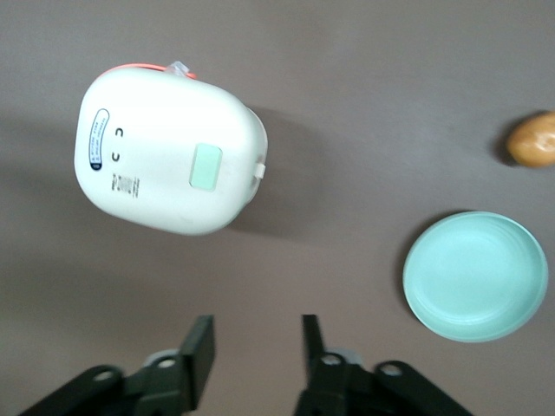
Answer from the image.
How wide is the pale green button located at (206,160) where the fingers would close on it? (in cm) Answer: 2.6 cm
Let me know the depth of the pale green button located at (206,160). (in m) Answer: 0.332 m
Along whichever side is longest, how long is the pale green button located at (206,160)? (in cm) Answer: 4.4 cm
